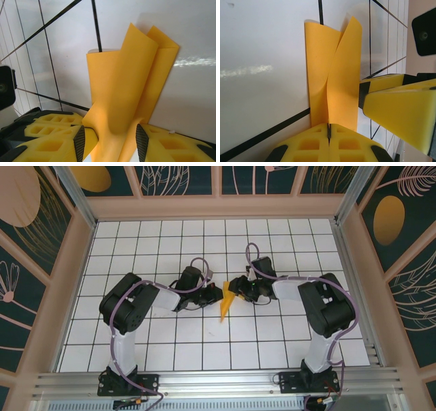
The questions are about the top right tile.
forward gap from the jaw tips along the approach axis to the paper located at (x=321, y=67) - 1.8 centimeters.
